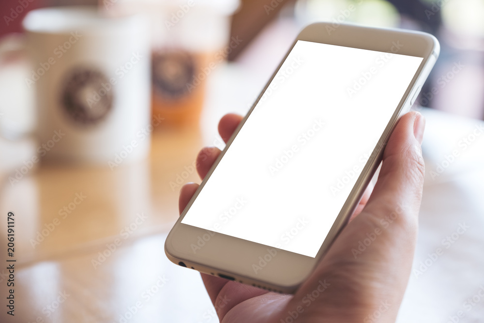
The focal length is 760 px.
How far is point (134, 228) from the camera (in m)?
0.405
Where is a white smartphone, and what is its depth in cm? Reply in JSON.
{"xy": [302, 155], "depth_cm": 34.8}
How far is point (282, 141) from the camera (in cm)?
35.8
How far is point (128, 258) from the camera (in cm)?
37.9
